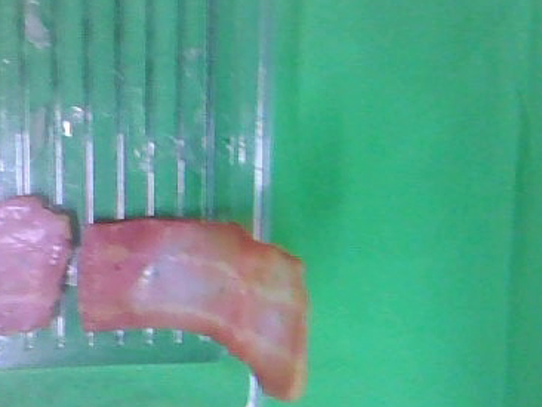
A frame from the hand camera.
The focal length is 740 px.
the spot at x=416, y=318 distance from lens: 0.30 m.
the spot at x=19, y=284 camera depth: 0.27 m.
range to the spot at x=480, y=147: 0.29 m.
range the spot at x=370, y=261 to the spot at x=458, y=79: 0.08 m.
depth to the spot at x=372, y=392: 0.30 m.
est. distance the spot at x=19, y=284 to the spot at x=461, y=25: 0.19 m.
